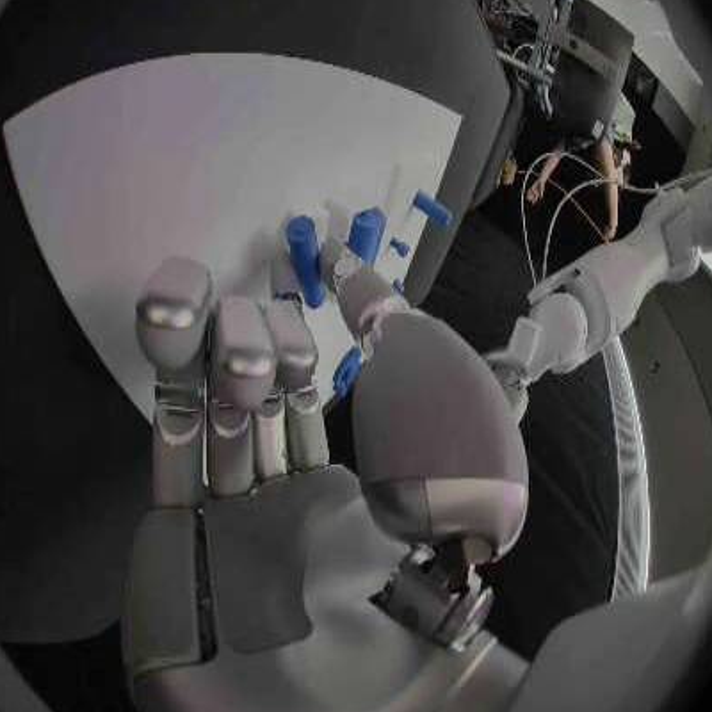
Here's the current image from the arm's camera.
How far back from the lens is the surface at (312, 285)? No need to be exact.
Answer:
It's about 14 centimeters away.
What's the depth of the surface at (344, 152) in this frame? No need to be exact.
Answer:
I'd estimate 13 centimeters.
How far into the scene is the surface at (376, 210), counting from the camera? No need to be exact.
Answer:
Its depth is about 16 centimeters.
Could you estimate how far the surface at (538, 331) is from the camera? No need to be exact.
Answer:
27 centimeters.
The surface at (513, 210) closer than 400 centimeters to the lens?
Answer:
Yes.
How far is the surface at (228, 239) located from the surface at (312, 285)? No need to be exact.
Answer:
Around 5 centimeters.
